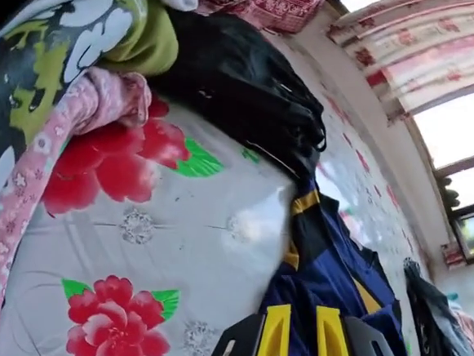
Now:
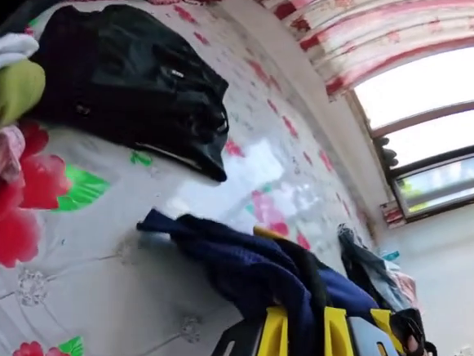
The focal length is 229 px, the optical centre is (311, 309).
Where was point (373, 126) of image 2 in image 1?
[436, 166]
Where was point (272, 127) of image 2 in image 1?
[349, 158]
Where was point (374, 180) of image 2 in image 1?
[436, 220]
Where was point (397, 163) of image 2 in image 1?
[459, 204]
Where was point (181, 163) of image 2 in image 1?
[283, 169]
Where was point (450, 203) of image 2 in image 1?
out of view
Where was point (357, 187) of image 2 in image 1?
[420, 226]
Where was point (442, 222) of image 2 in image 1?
out of view
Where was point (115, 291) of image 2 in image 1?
[222, 260]
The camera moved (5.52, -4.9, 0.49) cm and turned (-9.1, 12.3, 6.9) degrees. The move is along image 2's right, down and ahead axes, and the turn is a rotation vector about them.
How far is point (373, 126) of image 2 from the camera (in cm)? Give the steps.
In image 1: (436, 166)
Lens distortion: too large to triangulate
Depth ≈ 161.3 cm
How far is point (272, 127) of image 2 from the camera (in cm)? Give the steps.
In image 1: (349, 158)
Lens distortion: too large to triangulate
Depth ≈ 68.8 cm
